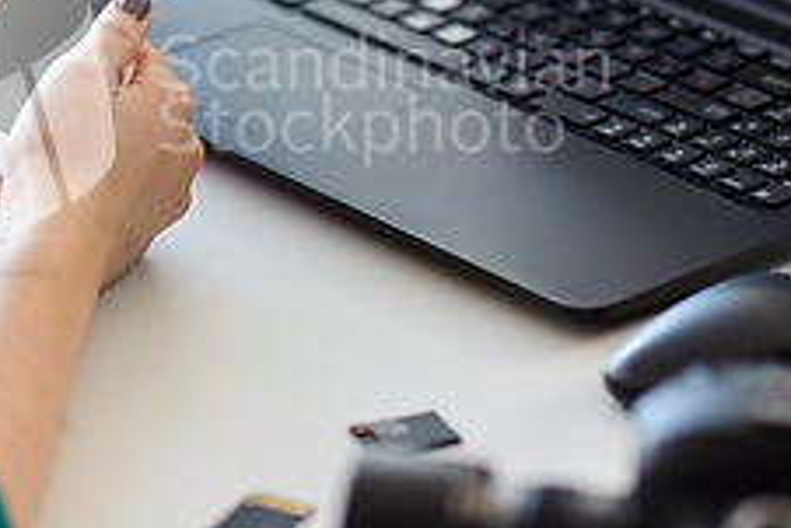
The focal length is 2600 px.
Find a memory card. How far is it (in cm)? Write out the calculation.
Location: (407, 435)
Edge pixels: (348, 428), (460, 438)
Size in pixels = √((460 − 348)² + (438 − 428)²) = 112 px
Physical size ≈ 3.4 cm
Depth = focal length × physical size ÷ size in pixels = 2600 × 3.4 ÷ 112 = 78.9 cm
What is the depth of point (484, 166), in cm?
87.2
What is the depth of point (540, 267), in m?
0.82
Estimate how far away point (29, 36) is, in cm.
89.4
